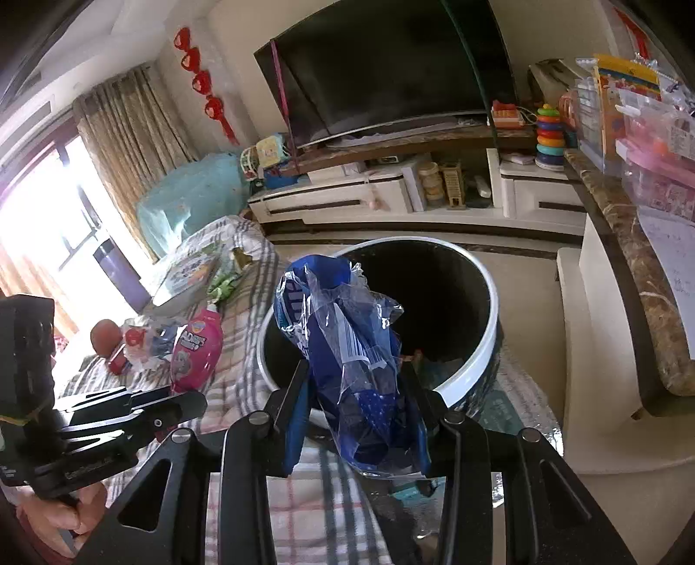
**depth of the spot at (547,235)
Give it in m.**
Around 0.822 metres

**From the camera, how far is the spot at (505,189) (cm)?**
Around 81.2 centimetres

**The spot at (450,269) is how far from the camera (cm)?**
Around 24.9 centimetres

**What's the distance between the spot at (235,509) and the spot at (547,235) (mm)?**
Around 1146 millimetres

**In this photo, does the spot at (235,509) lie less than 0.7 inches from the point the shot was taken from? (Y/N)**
N

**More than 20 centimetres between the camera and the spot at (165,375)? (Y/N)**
Y

